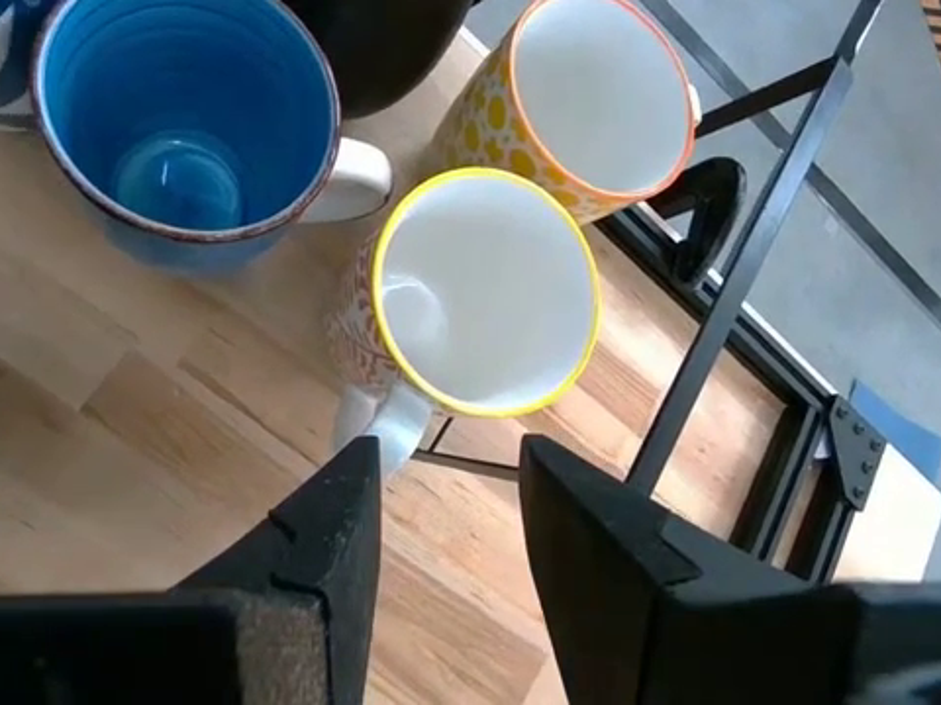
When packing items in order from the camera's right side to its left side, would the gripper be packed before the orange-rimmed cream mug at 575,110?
no
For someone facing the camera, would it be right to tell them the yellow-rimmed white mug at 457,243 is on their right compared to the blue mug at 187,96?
no
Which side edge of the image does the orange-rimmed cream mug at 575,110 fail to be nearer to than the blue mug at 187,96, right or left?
left
